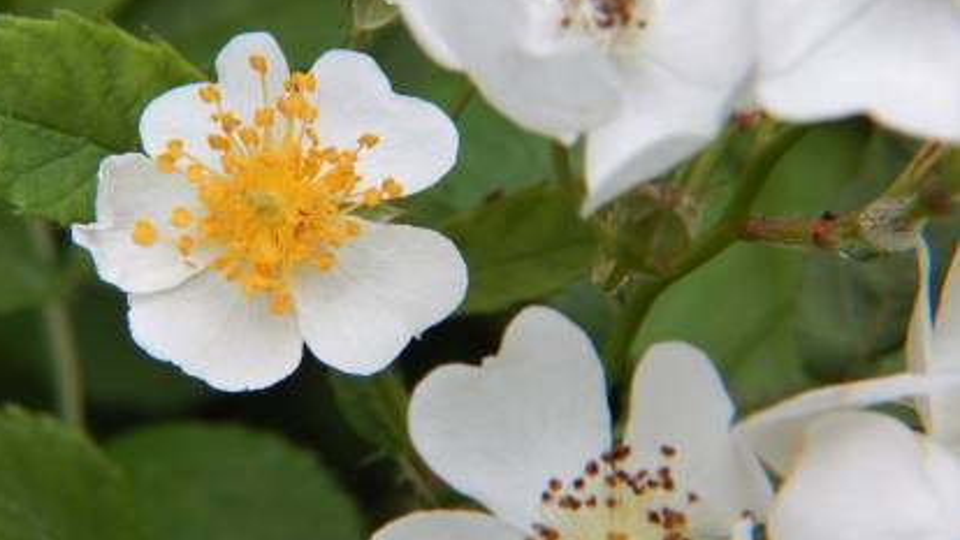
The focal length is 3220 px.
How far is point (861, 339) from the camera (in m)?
0.212
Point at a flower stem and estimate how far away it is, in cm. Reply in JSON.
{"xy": [696, 251], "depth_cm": 19.3}
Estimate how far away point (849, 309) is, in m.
0.214
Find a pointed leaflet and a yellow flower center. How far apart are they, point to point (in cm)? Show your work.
Pointed leaflet: pixel (17, 103), depth: about 19.7 cm
Yellow flower center: pixel (267, 191), depth: about 19.9 cm
Difference across the image: about 1.6 cm
Depth difference = 19.9 - 19.7 = 0.2 cm
Total distance = sqrt(difference across the image^2 + depth difference^2) = sqrt(1.6^2 + 0.2^2) = 1.6 cm
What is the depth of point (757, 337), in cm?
24.0
